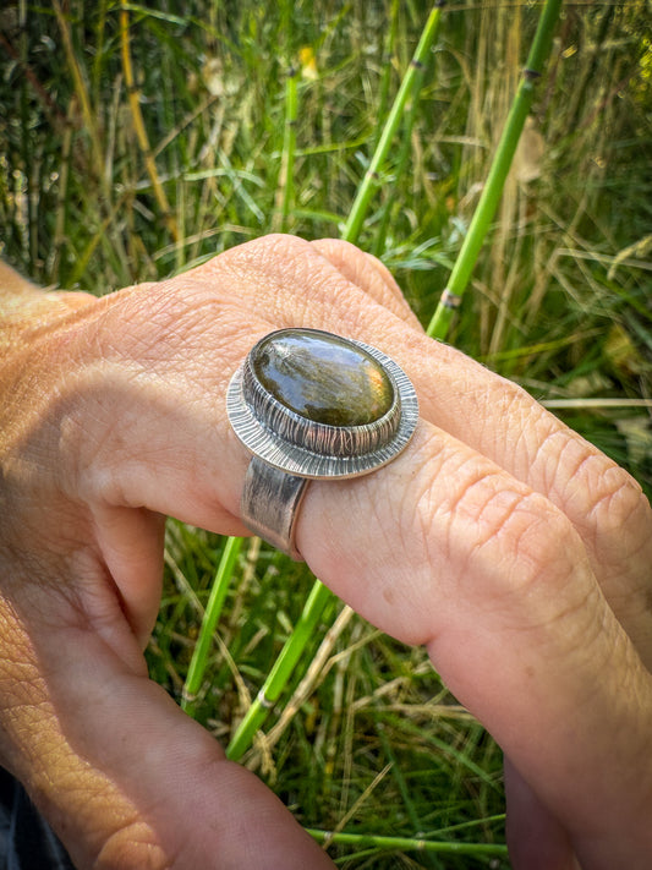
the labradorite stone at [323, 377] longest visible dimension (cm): 1.7
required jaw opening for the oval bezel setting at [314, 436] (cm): 2.2
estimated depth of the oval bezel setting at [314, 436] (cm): 11.6
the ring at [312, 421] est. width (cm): 2.5
